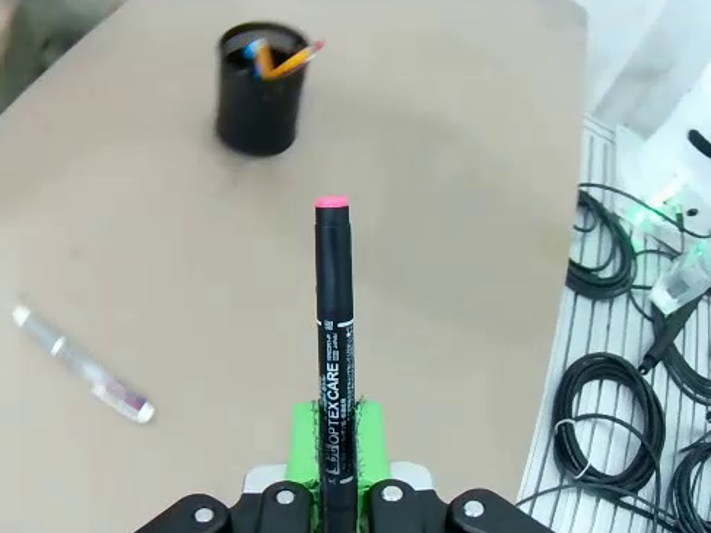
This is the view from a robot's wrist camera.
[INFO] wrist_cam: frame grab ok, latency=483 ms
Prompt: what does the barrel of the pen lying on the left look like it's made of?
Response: It looks like clear plastic.

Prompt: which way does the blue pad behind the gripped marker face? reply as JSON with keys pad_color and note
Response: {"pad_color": "green", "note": "The pad behind the marker is green, not blue; it faces the camera."}

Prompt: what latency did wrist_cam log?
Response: The logged latency was 483 ms.

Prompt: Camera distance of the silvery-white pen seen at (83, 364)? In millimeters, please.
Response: 348 mm

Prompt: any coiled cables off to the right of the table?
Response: Yes, several black coils.

